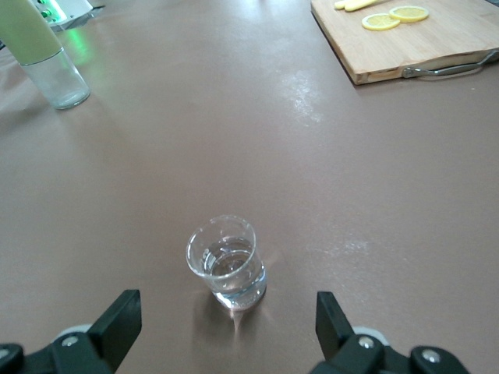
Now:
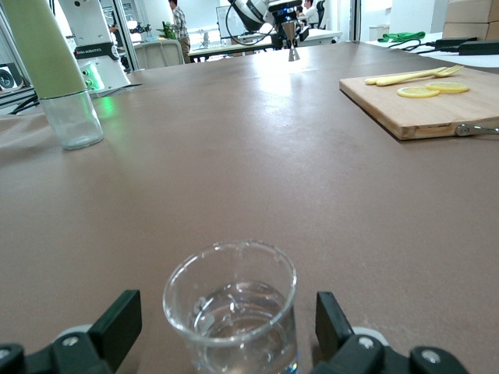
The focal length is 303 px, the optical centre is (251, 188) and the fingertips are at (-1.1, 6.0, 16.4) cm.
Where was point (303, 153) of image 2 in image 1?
[274, 104]
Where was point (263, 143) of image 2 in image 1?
[240, 93]
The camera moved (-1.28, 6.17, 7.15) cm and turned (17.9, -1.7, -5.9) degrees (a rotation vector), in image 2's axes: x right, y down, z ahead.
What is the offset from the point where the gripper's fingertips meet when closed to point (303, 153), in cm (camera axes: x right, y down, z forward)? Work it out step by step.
In image 1: (274, 104)
Lens distortion: small
With the camera's turn undone = (274, 104) rotated by (-17.9, 1.7, 5.9) degrees = (286, 204)
Disparity in y = 204 - 153 = 51 px
Pixels from centre = 204 - 188 = 16 px
Depth = (focal length * move down - pixels from centre * move ahead) / disparity = (303 * 6.17 - 16 * 7.15) / 51 = (1869.51 - 114.4) / 51 = 1755.11 / 51 = 34.4 cm
Right of the camera = (x - centre x) * depth / focal length = (303 - 251) * 34.4 / 303 = 5.9 cm
Down from the camera = (y - centre y) * depth / focal length = (153 - 188) * 34.4 / 303 = -4.0 cm
Offset = (right, down, depth) - fingertips = (5.9, -4.0, 34.4) - (-1.1, 6.0, 16.4) = (7.0, -10.0, 18.0) cm
Between the fingers? no
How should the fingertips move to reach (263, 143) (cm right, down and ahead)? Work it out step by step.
In image 1: (240, 93)
Lens distortion: small
With the camera's turn undone = (240, 93) rotated by (-17.9, 1.7, 5.9) degrees = (254, 190)
Disparity in y = 190 - 143 = 47 px
Pixels from centre = 190 - 188 = 2 px
Depth = (focal length * move down - pixels from centre * move ahead) / disparity = (303 * 6.17 - 2 * 7.15) / 47 = (1869.51 - 14.3) / 47 = 1855.21 / 47 = 39.5 cm
Right of the camera = (x - centre x) * depth / focal length = (263 - 251) * 39.5 / 303 = 1.6 cm
Down from the camera = (y - centre y) * depth / focal length = (143 - 188) * 39.5 / 303 = -5.9 cm
Offset = (right, down, depth) - fingertips = (1.6, -5.9, 39.5) - (-1.1, 6.0, 16.4) = (2.7, -11.9, 23.1) cm
Between the fingers? no
